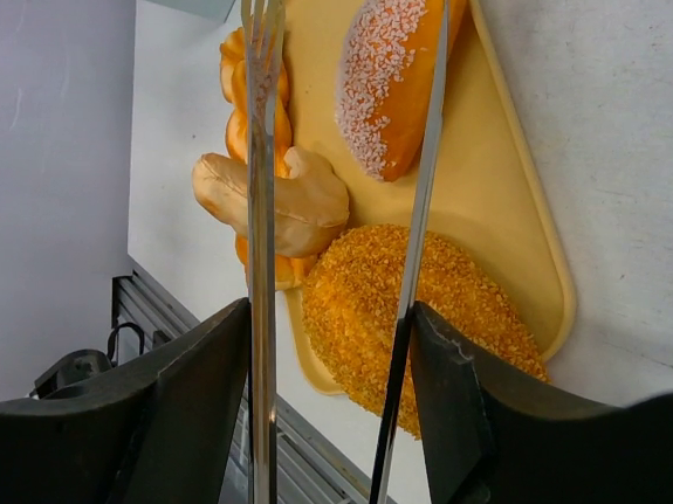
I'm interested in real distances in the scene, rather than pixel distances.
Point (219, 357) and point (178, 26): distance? 564 mm
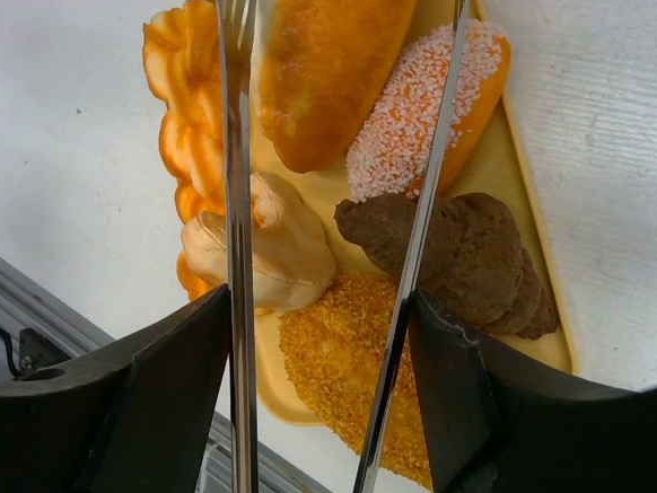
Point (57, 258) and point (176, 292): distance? 194 mm
